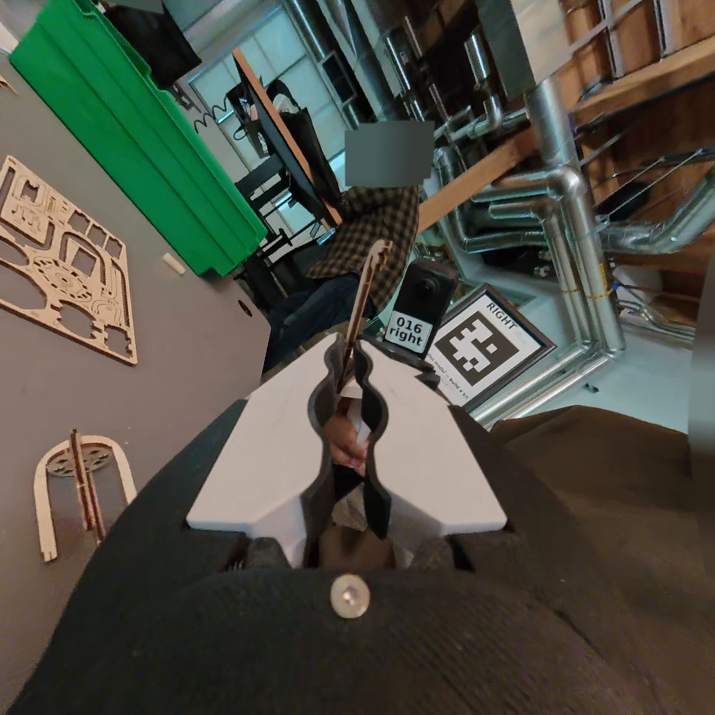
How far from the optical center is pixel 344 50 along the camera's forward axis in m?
4.49

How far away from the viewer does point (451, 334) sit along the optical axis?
2.914 ft

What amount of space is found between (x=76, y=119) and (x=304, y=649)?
0.54m

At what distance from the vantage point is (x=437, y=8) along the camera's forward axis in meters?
3.34

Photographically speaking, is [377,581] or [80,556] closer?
[377,581]

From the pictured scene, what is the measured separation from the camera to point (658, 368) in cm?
262.5

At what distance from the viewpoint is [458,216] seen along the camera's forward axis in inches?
156.67

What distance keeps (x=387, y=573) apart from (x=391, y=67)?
17.098ft

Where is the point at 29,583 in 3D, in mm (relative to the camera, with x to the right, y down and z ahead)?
(-113, 79, 110)

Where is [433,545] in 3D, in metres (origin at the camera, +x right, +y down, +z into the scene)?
(0.014, 0.035, 0.059)

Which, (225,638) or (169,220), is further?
(169,220)

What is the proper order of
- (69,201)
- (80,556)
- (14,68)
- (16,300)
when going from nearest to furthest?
1. (80,556)
2. (16,300)
3. (69,201)
4. (14,68)

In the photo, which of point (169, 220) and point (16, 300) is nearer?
point (16, 300)

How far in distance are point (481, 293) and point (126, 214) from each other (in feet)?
2.61

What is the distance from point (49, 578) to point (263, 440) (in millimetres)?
111

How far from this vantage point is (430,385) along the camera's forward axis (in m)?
0.25

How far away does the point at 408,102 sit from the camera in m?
4.02

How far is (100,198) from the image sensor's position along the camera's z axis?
34.0cm

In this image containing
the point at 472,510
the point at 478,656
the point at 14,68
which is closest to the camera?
the point at 478,656

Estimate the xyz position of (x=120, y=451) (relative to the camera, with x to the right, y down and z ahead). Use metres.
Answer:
(-0.107, 0.044, 0.148)

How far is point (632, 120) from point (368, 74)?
126.96 inches

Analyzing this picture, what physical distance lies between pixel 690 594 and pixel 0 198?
0.48 metres

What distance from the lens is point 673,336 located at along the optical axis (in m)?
2.70
